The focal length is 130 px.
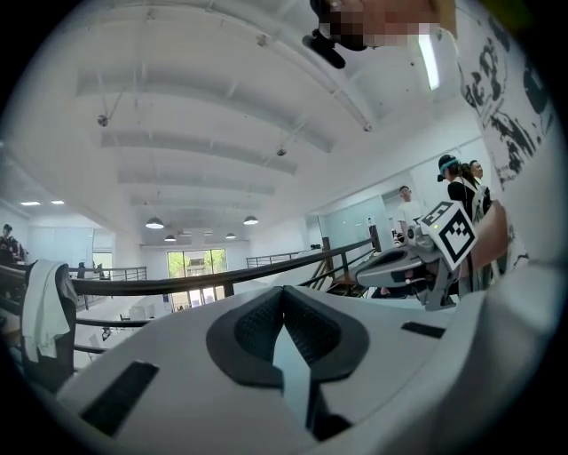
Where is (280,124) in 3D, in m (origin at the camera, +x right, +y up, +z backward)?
(-0.045, 2.116, -2.482)

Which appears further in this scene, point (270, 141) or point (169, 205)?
point (169, 205)

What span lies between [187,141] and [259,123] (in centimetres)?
175.9

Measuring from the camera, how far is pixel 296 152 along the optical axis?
11.936 ft

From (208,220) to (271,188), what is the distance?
321.1cm

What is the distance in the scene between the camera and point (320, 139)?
322.1 centimetres

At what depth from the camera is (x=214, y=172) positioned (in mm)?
3704

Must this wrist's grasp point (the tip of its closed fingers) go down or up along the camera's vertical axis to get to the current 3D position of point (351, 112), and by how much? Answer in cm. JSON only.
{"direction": "up", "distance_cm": 228.3}

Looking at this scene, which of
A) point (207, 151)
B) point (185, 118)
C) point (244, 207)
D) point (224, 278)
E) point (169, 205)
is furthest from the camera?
point (244, 207)

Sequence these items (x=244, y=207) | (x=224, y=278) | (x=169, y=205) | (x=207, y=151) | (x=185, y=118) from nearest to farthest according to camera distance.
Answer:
(x=224, y=278)
(x=185, y=118)
(x=207, y=151)
(x=169, y=205)
(x=244, y=207)

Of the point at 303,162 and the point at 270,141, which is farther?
the point at 303,162

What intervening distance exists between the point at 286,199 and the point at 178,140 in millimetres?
3904

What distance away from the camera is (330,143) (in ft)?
11.106

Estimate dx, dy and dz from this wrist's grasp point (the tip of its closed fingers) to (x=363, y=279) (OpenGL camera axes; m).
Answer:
(0.113, -0.030, -0.062)

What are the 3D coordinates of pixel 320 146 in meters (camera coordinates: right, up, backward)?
(1.059, 2.115, -3.279)

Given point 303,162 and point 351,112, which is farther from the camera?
point 303,162

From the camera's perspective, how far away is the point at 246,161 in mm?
3445

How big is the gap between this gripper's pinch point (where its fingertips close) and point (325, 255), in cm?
135.9

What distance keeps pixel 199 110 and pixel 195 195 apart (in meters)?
3.034

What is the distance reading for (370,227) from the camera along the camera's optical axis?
9.033ft

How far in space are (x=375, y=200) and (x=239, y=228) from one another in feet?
19.099

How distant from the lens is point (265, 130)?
8.989ft

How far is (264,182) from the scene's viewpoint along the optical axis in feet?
15.834

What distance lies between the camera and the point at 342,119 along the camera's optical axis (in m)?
2.548

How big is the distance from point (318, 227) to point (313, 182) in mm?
2109

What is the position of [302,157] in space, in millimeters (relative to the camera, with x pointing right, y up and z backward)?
(629, 2060, -3909)

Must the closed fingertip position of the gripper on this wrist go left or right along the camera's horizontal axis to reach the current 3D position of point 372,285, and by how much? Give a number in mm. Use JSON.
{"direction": "right", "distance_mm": 124}
